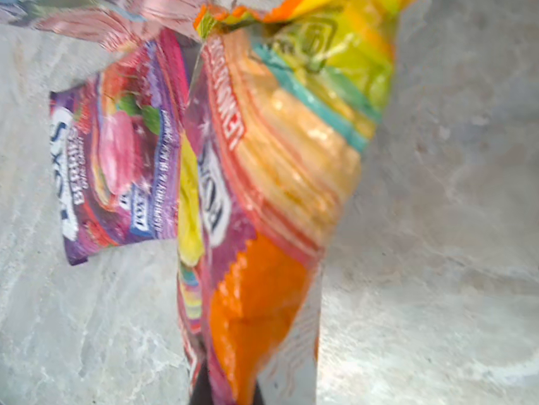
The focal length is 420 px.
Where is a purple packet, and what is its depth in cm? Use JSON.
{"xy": [115, 119], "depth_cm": 28.8}
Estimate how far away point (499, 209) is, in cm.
18.9
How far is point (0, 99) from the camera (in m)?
0.450
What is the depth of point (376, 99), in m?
0.069
